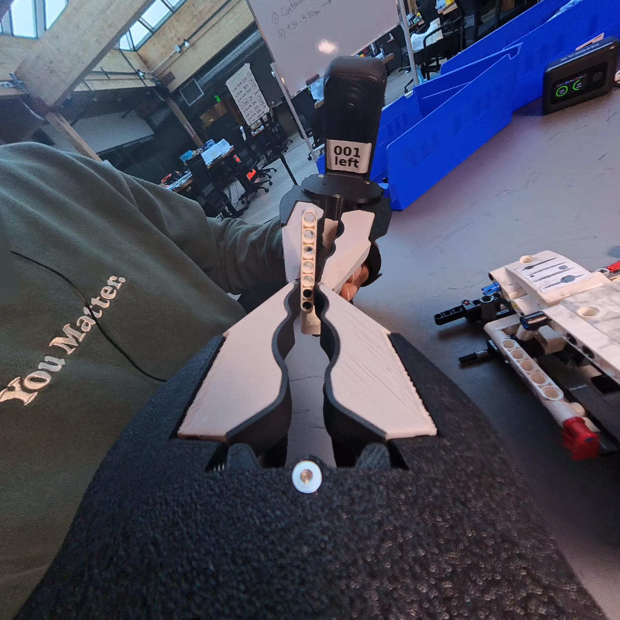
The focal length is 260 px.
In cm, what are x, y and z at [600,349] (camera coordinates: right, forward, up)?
(11.0, 9.9, -1.5)

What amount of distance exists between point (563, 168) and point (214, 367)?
1.449 ft

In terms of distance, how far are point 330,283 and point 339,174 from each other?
0.147 meters

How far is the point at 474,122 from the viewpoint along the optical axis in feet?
1.343

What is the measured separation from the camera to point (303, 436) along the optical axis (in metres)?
0.231

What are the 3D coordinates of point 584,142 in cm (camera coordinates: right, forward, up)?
(34.1, 32.3, 20.8)

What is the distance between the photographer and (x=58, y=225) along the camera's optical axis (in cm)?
24.8

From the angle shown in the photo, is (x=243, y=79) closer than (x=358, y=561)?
No

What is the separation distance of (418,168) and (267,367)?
17.00 inches

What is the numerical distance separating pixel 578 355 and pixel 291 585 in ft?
0.619

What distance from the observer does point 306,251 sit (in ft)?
0.433

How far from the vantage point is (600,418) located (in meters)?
0.114

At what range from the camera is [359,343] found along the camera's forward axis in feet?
0.302

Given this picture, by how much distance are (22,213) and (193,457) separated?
306 millimetres

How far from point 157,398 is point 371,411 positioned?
5.8cm

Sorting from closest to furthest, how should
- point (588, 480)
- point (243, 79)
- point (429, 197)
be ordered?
1. point (588, 480)
2. point (429, 197)
3. point (243, 79)

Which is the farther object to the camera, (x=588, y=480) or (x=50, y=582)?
(x=588, y=480)

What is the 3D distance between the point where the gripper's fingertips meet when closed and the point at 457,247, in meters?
0.236

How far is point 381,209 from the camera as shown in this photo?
0.215 meters

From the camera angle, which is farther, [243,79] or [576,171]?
[243,79]

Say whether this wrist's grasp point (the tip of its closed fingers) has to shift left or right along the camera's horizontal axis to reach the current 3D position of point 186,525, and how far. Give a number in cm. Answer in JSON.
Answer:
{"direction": "left", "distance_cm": 2.2}

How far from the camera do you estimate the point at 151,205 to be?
0.352 metres

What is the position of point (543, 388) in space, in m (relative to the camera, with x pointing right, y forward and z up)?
(0.108, 0.120, -0.036)

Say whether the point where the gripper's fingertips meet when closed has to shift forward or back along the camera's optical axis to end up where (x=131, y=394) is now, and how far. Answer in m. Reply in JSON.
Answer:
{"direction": "forward", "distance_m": 0.065}

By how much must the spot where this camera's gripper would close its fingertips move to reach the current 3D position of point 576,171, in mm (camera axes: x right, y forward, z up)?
(301, 141, 142)

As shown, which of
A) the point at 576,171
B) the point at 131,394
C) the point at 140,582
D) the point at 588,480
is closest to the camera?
the point at 140,582

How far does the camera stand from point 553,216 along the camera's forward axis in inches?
10.48
